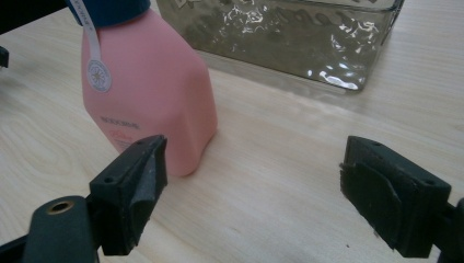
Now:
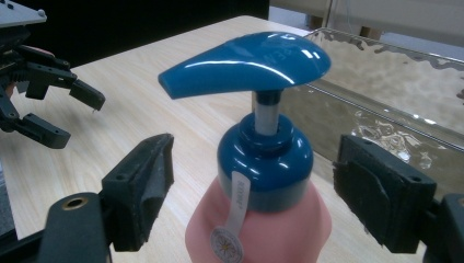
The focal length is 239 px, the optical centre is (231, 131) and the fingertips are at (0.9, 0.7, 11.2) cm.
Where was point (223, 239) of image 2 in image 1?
[94, 69]
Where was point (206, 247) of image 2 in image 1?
[89, 89]
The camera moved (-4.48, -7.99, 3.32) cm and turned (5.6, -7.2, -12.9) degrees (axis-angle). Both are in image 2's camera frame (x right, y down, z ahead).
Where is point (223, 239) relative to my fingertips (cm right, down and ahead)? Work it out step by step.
Same point in image 1: (94, 69)
Lens distortion: small
Without the rotation = (94, 69) rotated by (-5.6, 7.2, 12.9) degrees = (147, 73)
Disparity in y = 73 - 239 = -166 px
Pixels from centre = 73 - 131 = -58 px
Depth = (focal length · move down - pixels from centre · move ahead) / disparity = (239 · (-7.99) - (-58) · 3.32) / (-166) = (-1909.61 - (-192.56)) / (-166) = -1717.05 / (-166) = 10.3 cm
Right of the camera = (x - centre x) · depth / focal length = (223 - 231) · 10.3 / 239 = -0.3 cm
Down from the camera = (y - centre y) · depth / focal length = (239 - 131) · 10.3 / 239 = 4.7 cm
From the fingertips = (right, down, depth) - fingertips = (-0.3, 4.7, 10.3) - (0.9, 0.7, 11.2) = (-1.2, 4.0, -0.9) cm
Between the fingers? no
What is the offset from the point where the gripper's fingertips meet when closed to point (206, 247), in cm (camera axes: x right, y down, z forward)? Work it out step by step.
Same point in image 1: (89, 89)
Lens distortion: small
Without the rotation = (89, 89) rotated by (-5.6, 7.2, 12.9) degrees = (138, 89)
Disparity in y = 89 - 247 = -158 px
Pixels from centre = 89 - 131 = -42 px
Depth = (focal length · move down - pixels from centre · move ahead) / disparity = (239 · (-7.99) - (-42) · 3.32) / (-158) = (-1909.61 - (-139.44)) / (-158) = -1770.17 / (-158) = 11.2 cm
Right of the camera = (x - centre x) · depth / focal length = (206 - 231) · 11.2 / 239 = -1.2 cm
Down from the camera = (y - centre y) · depth / focal length = (247 - 131) · 11.2 / 239 = 5.4 cm
From the fingertips = (right, down, depth) - fingertips = (-1.2, 5.4, 11.2) - (0.9, 0.7, 11.2) = (-2.1, 4.7, 0.0) cm
Between the fingers? no
